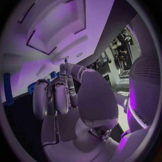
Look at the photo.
Could you tell me how far apart the spot at pixel (71, 56) and the spot at pixel (83, 58) really are?
[A] 102 millimeters [B] 846 millimeters [C] 418 millimeters [D] 206 millimeters
[A] 102 millimeters
Could you tell me how far apart the spot at pixel (60, 44) and the spot at pixel (75, 39) really are?
[A] 58 millimeters [B] 20 millimeters [C] 34 millimeters [D] 12 millimeters
[C] 34 millimeters
Could you tell me how far apart the spot at pixel (118, 78) and the spot at pixel (110, 50) really are?
[A] 992 millimeters [B] 1731 millimeters
[B] 1731 millimeters
